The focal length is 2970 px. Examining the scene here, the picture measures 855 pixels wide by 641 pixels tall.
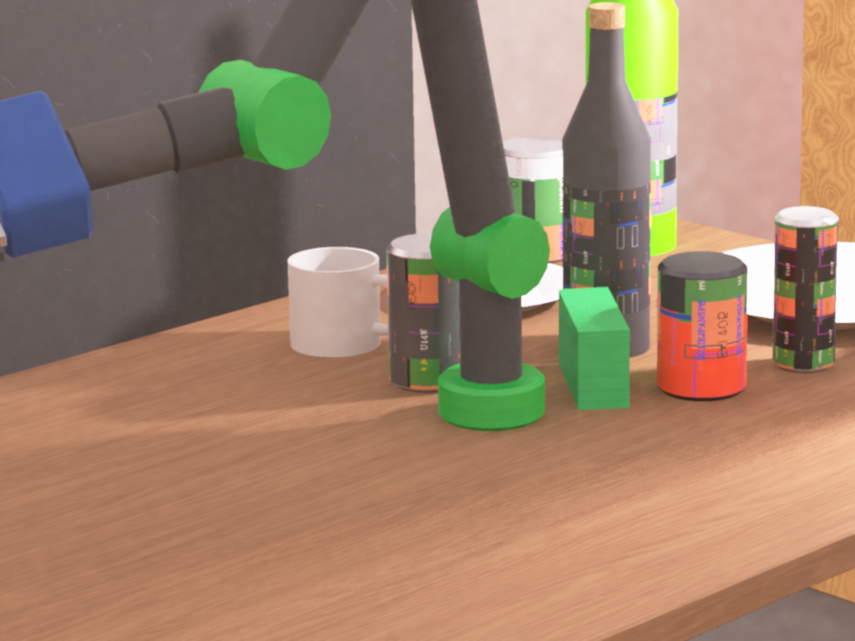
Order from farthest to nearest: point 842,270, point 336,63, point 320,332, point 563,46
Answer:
point 563,46 > point 336,63 > point 842,270 > point 320,332

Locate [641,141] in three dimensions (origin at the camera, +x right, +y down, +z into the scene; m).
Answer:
(0.181, -0.151, 2.510)

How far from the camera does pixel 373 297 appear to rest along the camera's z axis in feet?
8.459

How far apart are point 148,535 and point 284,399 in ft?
1.047

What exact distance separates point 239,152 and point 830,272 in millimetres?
628

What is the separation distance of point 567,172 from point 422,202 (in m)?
2.794

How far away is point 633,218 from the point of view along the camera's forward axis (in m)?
2.521

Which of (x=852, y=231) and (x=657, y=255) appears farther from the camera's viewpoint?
(x=852, y=231)

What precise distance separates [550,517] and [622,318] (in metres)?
0.297

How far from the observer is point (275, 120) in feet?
6.739

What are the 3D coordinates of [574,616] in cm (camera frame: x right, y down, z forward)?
(10.0, 20.1, 201.3)

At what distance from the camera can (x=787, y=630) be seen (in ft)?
14.100

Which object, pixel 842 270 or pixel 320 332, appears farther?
pixel 842 270

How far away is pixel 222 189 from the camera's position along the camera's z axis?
3.086 meters

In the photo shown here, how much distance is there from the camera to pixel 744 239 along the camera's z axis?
2911mm

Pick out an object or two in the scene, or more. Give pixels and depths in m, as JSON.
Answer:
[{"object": "mug", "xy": [335, 301], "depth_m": 2.558}, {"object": "bottle", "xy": [609, 182], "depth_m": 2.506}]

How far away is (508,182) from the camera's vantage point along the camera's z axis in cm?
234.5

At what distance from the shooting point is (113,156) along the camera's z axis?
2038 millimetres
